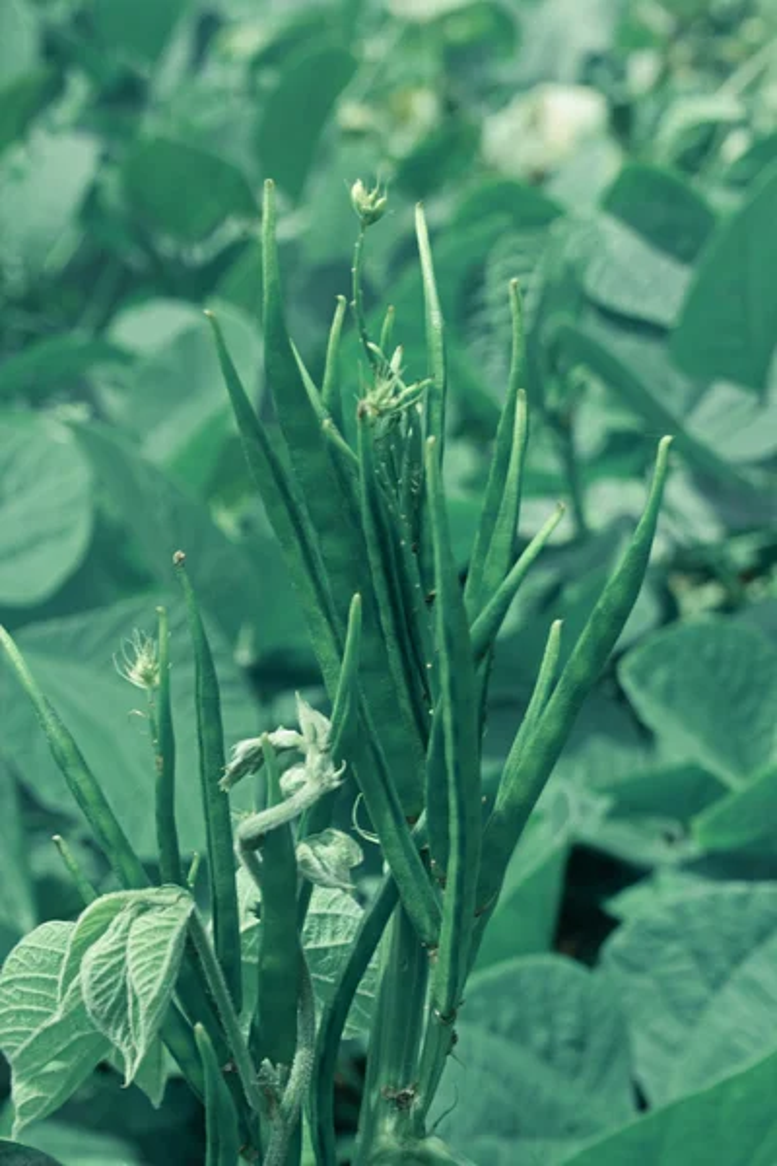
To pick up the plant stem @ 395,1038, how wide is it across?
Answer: 0.9cm
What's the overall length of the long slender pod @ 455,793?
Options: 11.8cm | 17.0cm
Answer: 11.8cm
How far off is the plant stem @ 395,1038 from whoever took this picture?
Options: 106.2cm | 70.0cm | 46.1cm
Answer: 46.1cm
